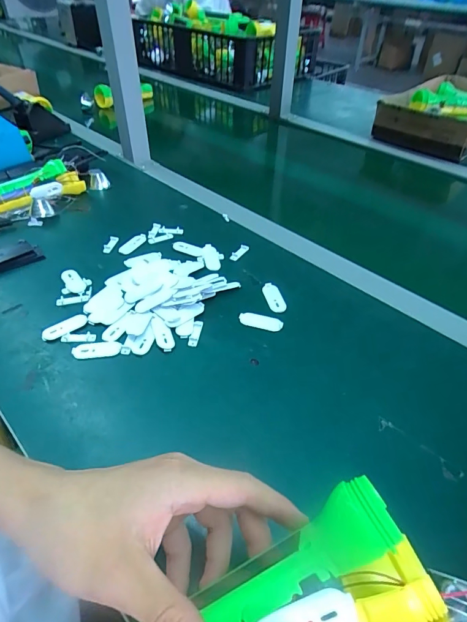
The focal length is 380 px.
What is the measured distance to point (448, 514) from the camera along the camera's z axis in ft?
0.976

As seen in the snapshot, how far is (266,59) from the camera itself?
128.3 centimetres

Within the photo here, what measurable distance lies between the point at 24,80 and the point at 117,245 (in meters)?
0.752

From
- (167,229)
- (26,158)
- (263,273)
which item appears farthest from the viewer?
(26,158)

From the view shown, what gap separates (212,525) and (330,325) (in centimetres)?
27.0

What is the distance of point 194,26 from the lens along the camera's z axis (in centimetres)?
139.5

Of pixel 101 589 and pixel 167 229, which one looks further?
pixel 167 229

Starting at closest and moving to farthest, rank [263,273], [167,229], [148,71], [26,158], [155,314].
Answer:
1. [155,314]
2. [263,273]
3. [167,229]
4. [26,158]
5. [148,71]

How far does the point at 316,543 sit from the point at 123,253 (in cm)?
45.7

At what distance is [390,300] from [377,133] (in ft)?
2.062

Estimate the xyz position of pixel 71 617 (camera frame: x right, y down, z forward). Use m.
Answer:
(-0.141, 0.266, 0.328)

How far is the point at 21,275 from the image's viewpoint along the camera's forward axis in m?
0.503

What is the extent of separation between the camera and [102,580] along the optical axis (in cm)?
17.7

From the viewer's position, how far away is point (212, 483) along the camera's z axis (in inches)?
7.92

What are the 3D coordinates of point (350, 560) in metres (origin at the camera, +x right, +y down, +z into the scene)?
(0.052, 0.112, 0.169)

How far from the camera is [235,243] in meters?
0.548

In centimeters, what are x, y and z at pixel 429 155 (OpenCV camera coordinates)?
(45.1, -35.7, 86.8)

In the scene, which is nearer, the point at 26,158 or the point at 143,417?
the point at 143,417

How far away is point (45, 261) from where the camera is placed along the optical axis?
1.718ft

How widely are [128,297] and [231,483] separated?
0.307m

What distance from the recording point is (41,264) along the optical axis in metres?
0.520

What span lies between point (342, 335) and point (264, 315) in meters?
0.092

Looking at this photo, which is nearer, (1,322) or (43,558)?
(43,558)
